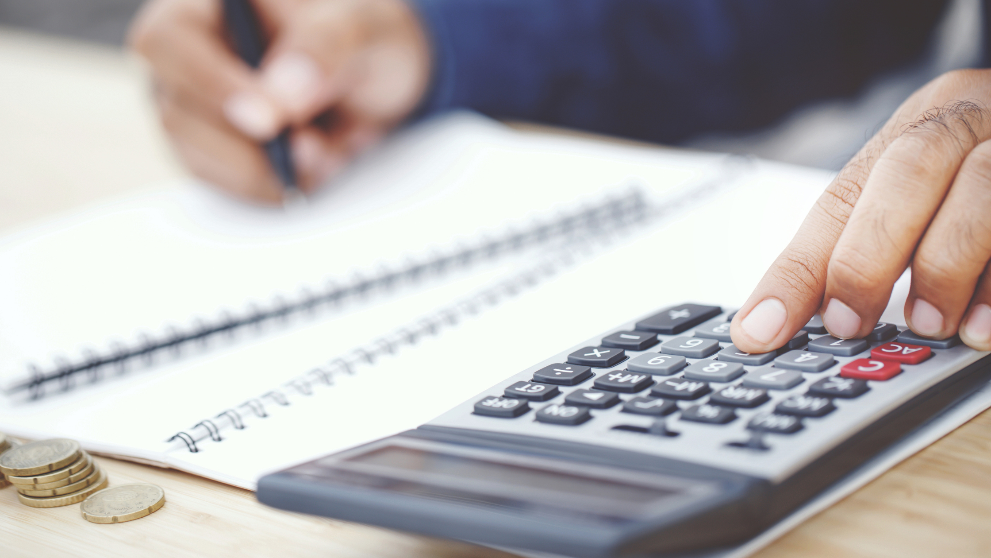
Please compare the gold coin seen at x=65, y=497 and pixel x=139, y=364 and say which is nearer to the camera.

The gold coin seen at x=65, y=497 is closest.

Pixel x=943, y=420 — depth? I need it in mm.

Depth: 322 millimetres.

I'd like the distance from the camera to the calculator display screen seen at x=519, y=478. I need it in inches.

That's 11.2 inches.

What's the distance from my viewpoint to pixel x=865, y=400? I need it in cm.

I'd estimate 30.1 centimetres.

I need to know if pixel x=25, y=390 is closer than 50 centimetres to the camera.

Yes.

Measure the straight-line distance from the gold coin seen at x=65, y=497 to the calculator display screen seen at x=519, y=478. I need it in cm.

Somewhere around 13.0 centimetres.

